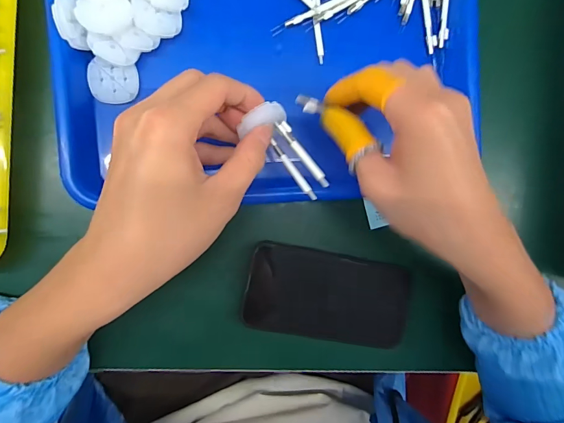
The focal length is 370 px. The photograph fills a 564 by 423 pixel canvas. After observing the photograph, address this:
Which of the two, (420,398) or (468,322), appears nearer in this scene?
(468,322)

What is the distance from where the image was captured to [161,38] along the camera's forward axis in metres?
0.28

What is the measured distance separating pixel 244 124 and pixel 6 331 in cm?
19.2

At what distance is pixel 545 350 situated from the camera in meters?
0.24

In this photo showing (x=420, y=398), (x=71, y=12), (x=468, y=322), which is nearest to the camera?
(x=71, y=12)

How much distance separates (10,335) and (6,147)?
12.6 cm

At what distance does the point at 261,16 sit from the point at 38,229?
0.831 feet

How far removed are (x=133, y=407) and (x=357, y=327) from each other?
0.26 meters

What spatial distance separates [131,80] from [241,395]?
336mm

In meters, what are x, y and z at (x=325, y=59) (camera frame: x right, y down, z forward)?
(0.036, -0.127, 0.306)

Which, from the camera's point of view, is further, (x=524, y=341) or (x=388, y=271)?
(x=388, y=271)

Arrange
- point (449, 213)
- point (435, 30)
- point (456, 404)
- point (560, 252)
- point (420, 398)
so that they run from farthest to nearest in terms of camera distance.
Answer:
point (420, 398) → point (456, 404) → point (560, 252) → point (435, 30) → point (449, 213)

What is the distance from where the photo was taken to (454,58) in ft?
1.04

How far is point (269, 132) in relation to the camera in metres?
0.24

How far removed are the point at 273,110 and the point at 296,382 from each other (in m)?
0.32

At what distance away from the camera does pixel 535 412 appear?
280 millimetres

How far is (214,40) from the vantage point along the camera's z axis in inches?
11.50

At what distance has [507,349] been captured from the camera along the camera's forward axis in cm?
26.2

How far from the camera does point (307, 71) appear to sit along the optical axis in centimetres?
30.7

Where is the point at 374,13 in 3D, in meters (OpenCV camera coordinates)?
(0.079, -0.169, 0.312)

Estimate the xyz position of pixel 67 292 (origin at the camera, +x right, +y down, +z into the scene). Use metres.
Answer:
(-0.121, 0.046, 0.206)

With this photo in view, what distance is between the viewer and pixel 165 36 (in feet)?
0.90

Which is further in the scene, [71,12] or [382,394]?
[382,394]
